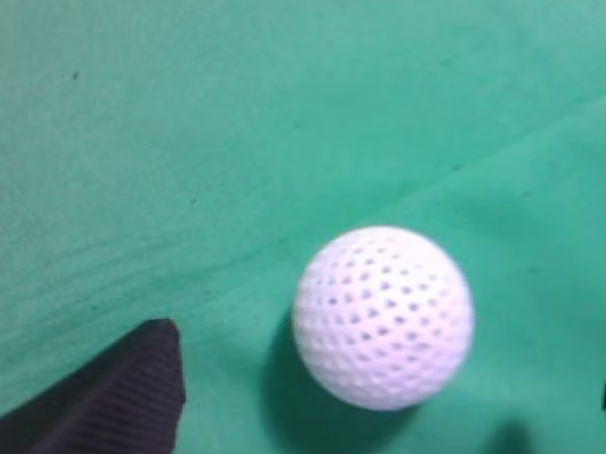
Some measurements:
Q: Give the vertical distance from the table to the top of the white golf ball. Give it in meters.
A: Its top is 0.042 m up.
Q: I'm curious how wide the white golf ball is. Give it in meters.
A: roughly 0.039 m
